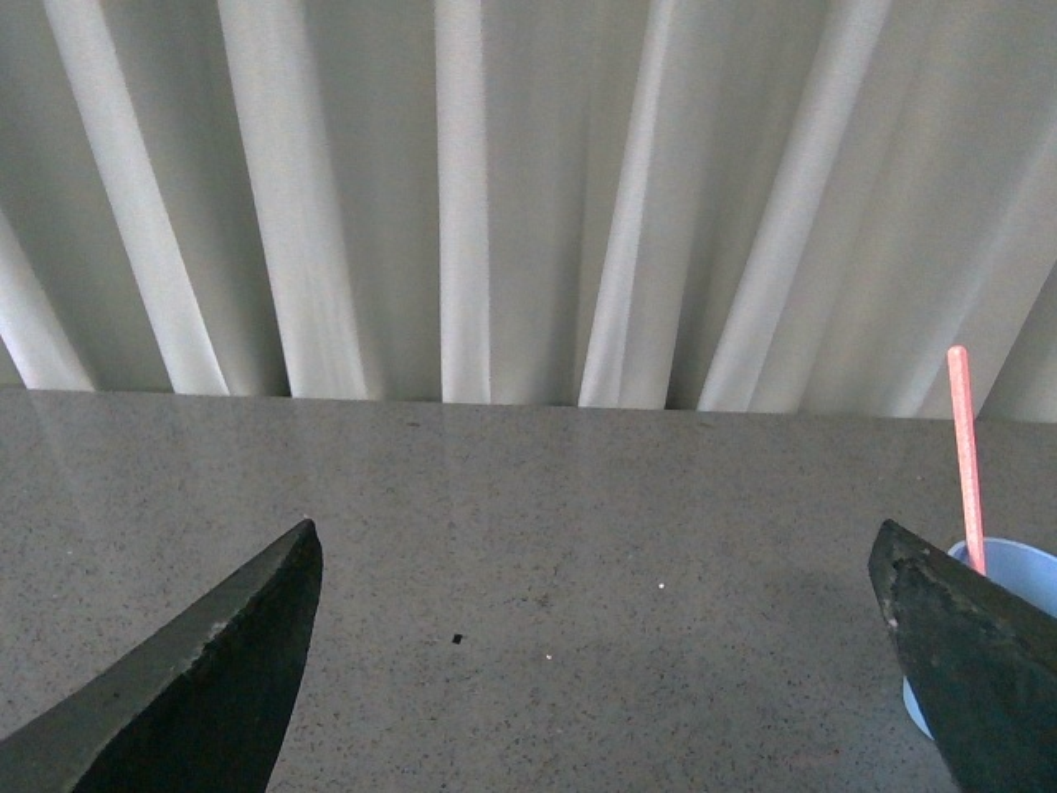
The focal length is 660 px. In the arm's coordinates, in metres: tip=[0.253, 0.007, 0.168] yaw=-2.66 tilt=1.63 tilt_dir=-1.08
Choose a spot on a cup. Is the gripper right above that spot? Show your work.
Cup: pixel (1021, 569)
Spot straight below the gripper: below the picture
Gap right in the picture ~ 0.257 m
Gap up in the picture ~ 0.189 m
Picture right, in the arm's axes = (cos(yaw), sin(yaw)) = (cos(-2.66), sin(-2.66)) = (-0.886, -0.463)
Picture up, in the arm's axes = (-sin(yaw), cos(yaw)) = (0.463, -0.886)
Move = gap right * picture right + gap up * picture up = 0.257 * (-0.886, -0.463) + 0.189 * (0.463, -0.886) = (-0.140, -0.286) m
Goal = tip + move = (0.253, 0.007) + (-0.140, -0.286) = (0.113, -0.279) m
Length of the move = sqrt((-0.140)**2 + (-0.286)**2) = 0.318 m
Lined up (within 0.02 m)? 0.318 >= 0.02, so no
